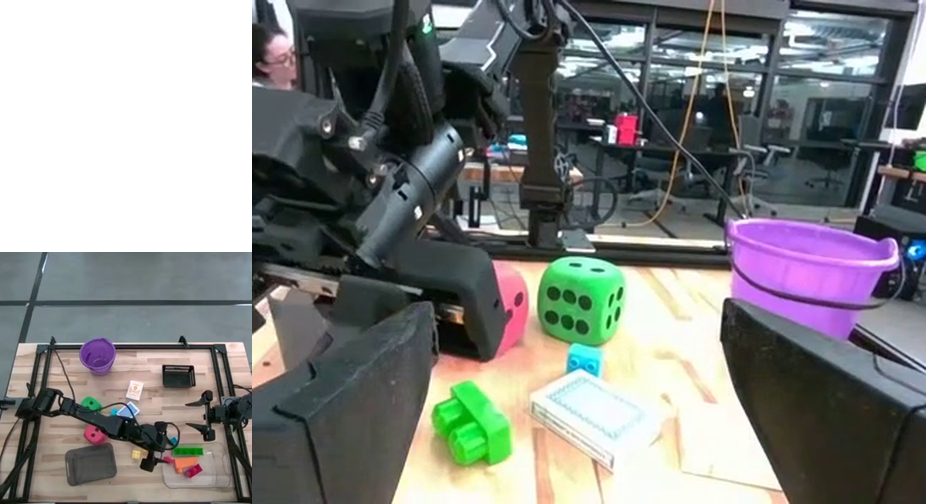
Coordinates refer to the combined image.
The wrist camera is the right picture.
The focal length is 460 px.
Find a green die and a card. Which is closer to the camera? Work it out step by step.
Green die: at (582, 299), depth ≈ 48.6 cm
Card: at (596, 410), depth ≈ 36.8 cm
Compare the depths: 36.8 < 48.6
Answer: card
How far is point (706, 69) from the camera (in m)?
4.489
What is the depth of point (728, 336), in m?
0.104
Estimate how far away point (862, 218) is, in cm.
308.0
